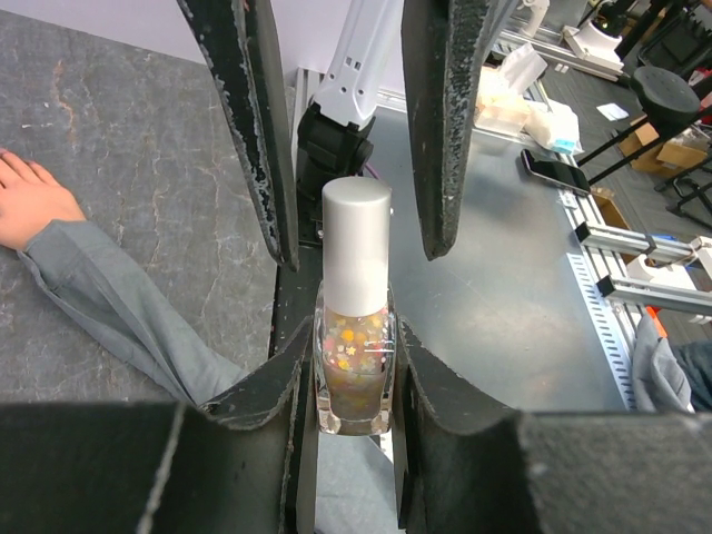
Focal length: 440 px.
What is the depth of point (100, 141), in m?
0.553
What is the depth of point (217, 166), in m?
0.593
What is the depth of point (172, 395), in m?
0.401
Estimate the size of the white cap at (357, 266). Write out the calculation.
Physical size ≈ 3.3 cm
Opposite edges: (357, 177), (357, 316)
Size in the image = 316 − 177 = 139 px
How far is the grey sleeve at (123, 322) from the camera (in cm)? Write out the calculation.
Physical size ≈ 7.2 cm
Opposite edges: (102, 345), (156, 288)
Size in the image = √((156 − 102)² + (345 − 288)²) = 79 px
Distance = focal length × physical size / size in the image = 440 × 7.2 / 79 = 40.1 cm
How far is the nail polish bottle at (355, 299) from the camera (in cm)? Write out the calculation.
Physical size ≈ 6.7 cm
Opposite edges: (355, 177), (355, 434)
Size in the image = 434 − 177 = 257 px
Distance = focal length × physical size / size in the image = 440 × 6.7 / 257 = 11.5 cm
